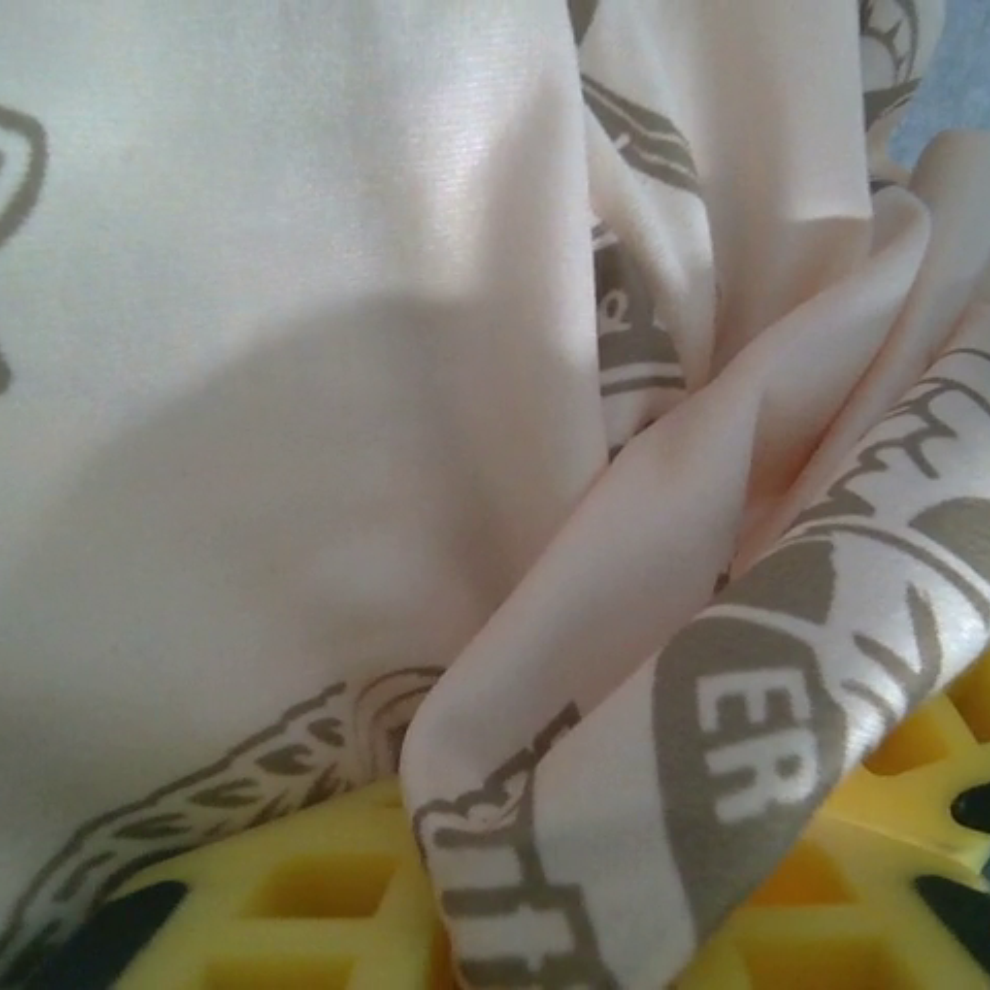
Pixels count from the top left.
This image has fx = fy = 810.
hand lined up w/ the cloth at <331, 355> to within 4cm? Return JSON.
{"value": false}
